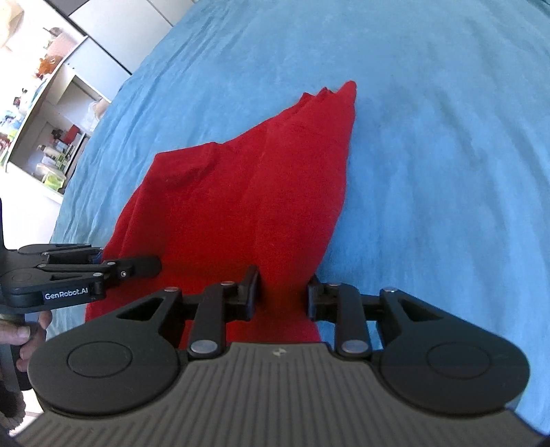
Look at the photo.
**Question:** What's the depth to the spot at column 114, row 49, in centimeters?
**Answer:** 79.7 centimeters

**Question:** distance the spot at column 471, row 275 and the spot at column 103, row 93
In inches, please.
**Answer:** 49.1 inches

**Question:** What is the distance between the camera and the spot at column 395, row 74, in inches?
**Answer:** 9.2 inches

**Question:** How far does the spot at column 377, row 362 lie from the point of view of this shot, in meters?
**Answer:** 0.054 meters

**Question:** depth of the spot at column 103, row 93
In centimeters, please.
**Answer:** 79.3 centimeters

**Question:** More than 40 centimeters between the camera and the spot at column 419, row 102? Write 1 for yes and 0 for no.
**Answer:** 0

